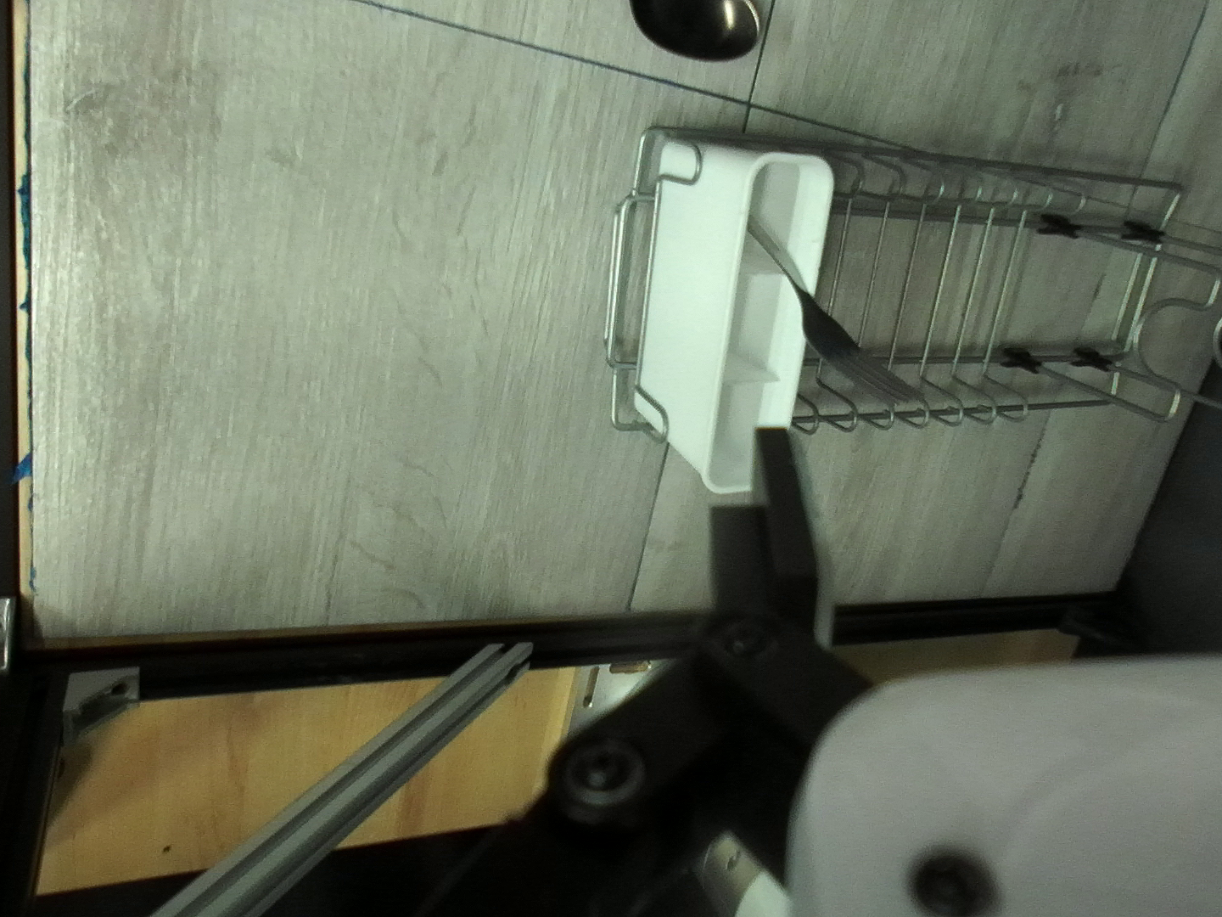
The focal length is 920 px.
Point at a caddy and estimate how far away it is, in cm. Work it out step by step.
Position in the image: (692, 323)
Edges: (708, 489), (748, 149)
Size in pixels = √((748 − 708)² + (489 − 149)²) = 342 px
Actual size ≈ 15.1 cm
Depth = focal length × actual size ÷ size in pixels = 920 × 15.1 ÷ 342 = 40.6 cm
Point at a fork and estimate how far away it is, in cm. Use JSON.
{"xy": [844, 341], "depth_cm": 40.4}
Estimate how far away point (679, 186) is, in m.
0.434
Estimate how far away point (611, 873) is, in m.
0.093
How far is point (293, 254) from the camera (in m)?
0.410
